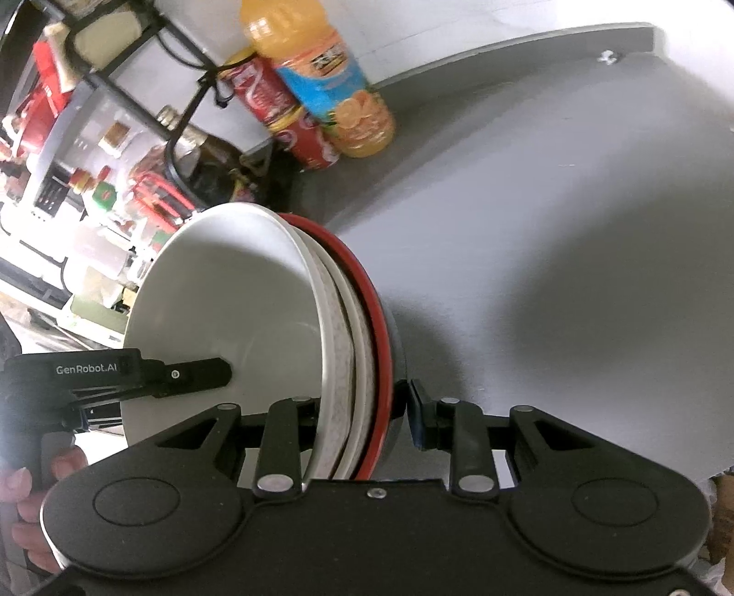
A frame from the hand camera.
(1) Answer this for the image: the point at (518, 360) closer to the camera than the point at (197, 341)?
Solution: no
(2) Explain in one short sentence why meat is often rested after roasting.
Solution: Resting lets the juices redistribute so that the meat stays moist when it is cut.
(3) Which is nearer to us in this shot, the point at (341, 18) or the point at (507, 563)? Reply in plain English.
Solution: Should be the point at (507, 563).
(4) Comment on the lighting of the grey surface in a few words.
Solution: Brightly lit, with soft, dark shadows
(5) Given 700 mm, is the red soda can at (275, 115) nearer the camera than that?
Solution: yes
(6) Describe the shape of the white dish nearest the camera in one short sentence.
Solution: It is round and hollow, with a curved rim like a bowl.
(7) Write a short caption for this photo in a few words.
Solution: Gripper holding stacked dishes above a grey surface
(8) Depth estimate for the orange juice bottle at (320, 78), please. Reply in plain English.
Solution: It's roughly 298 mm from the lens.
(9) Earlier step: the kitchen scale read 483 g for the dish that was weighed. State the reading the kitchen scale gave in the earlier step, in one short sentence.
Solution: The kitchen scale read 483 g.
